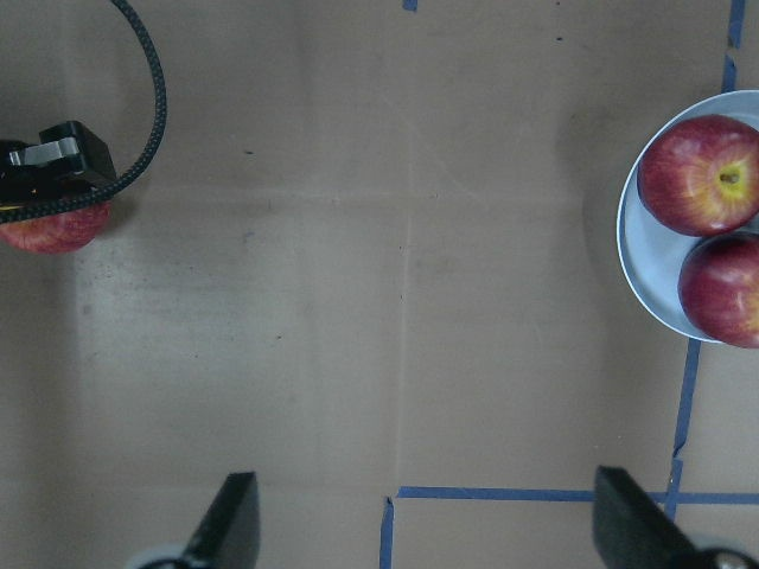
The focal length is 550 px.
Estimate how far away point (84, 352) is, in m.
0.429
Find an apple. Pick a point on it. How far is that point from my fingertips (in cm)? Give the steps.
Where the fingertips would meet: pixel (422, 483), depth ≈ 16.0 cm
Apple: pixel (700, 171), depth ≈ 34.4 cm
Ahead = object depth − fingertip depth = 34.4 − 16.0 = 18.4 cm
Right of the fingertips ≈ 18.7 cm
Down from the fingertips ≈ -12.9 cm
Straight-line distance = √(ahead² + right² + down²) = √(18.4² + 18.7² + (-12.9)²) = 29.2 cm
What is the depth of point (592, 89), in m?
0.404
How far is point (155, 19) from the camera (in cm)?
39.1
